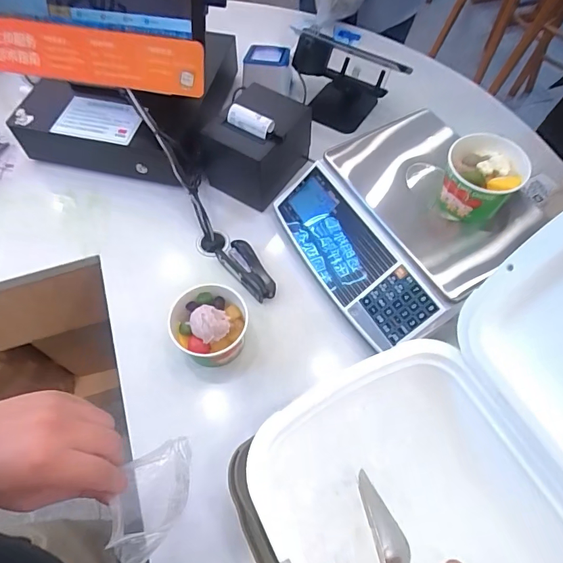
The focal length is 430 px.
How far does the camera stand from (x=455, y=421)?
46.9 centimetres

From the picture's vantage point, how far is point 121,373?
61.7 centimetres

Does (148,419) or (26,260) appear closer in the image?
(148,419)

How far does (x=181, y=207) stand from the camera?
0.750 metres

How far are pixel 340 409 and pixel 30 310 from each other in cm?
61.4

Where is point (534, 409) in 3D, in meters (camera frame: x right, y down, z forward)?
(0.216, 0.109, 0.366)

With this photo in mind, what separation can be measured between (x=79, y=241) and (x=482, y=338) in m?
0.638

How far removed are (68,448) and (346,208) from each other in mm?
483

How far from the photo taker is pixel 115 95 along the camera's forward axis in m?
0.730

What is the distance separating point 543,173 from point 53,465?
2.637 ft

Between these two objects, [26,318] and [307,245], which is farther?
[26,318]

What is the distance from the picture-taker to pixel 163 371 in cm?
62.3

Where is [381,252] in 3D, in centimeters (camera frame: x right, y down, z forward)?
(14.3, -4.1, 60.9)

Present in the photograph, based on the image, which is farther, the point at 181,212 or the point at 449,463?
the point at 181,212

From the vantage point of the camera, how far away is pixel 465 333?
38.5 cm

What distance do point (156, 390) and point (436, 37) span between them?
5.319 feet

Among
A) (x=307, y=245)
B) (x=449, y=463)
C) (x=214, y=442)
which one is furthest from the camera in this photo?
(x=307, y=245)

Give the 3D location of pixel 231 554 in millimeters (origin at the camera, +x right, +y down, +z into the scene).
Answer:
(-62, 334, 523)

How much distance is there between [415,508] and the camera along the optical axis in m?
0.480

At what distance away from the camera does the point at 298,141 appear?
742 mm

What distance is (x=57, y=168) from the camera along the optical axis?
0.781m

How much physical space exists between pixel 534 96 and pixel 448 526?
149.6cm

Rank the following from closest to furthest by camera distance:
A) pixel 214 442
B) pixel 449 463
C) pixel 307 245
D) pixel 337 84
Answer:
pixel 449 463
pixel 214 442
pixel 307 245
pixel 337 84
